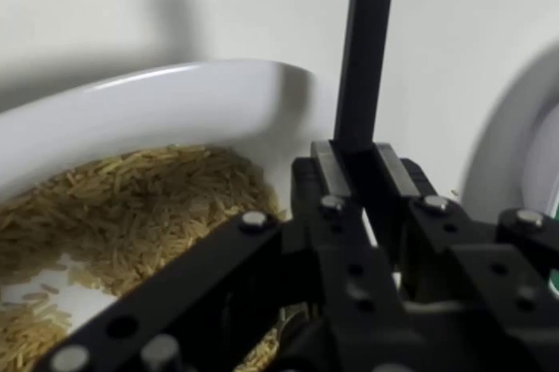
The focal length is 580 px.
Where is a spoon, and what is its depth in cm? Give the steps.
Location: (364, 46)
Endpoints: (342, 53), (383, 58)
Size in the image = √((383 − 342)² + (58 − 53)²) = 41 px
Real size ≈ 1.1 cm
Depth = focal length × real size / size in the image = 580 × 1.1 / 41 = 15.6 cm
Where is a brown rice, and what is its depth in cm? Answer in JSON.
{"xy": [129, 206], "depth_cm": 18.8}
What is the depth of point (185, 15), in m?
0.192
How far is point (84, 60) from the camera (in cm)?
17.7
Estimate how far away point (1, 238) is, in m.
0.167
